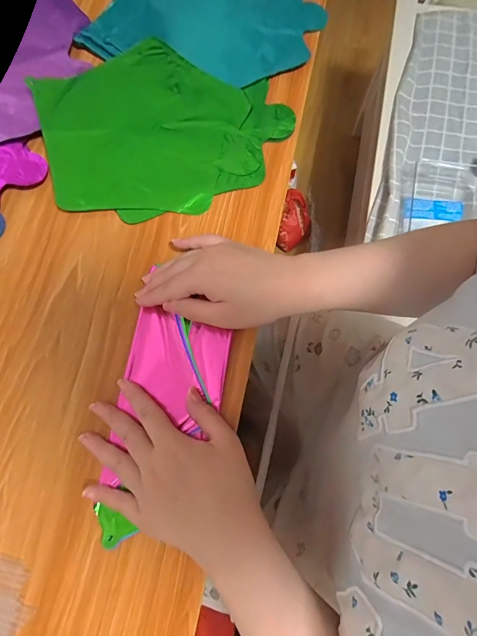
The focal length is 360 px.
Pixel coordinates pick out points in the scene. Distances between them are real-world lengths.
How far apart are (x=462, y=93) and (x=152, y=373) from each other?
97.9 centimetres

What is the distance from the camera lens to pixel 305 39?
445mm

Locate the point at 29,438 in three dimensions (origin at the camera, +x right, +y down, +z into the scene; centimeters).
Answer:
(-19.4, 11.2, 33.1)

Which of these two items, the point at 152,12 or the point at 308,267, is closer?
the point at 308,267

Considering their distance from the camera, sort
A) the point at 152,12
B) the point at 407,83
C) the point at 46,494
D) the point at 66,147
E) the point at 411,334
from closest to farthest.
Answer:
the point at 411,334, the point at 46,494, the point at 66,147, the point at 152,12, the point at 407,83

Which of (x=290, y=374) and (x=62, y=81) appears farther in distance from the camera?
(x=290, y=374)

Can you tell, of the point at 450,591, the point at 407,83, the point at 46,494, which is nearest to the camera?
the point at 450,591

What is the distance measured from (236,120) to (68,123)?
194 mm

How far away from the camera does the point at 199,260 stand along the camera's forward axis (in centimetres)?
31.4

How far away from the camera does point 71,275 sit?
375 mm

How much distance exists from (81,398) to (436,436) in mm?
298

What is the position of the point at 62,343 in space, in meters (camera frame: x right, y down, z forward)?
(-0.176, 0.025, 0.355)

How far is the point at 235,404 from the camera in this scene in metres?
0.335

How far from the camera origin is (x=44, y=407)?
0.339m

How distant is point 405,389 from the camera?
0.801 ft

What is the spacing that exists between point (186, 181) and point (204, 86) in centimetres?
12.6

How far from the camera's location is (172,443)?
29.1cm

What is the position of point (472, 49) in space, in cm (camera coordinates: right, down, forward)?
(57.7, -66.4, 87.7)

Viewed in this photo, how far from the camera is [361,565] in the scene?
247 mm

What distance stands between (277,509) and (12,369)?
405 millimetres

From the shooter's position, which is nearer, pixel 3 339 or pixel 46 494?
pixel 46 494

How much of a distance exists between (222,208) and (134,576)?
0.357m

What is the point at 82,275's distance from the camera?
0.376 m
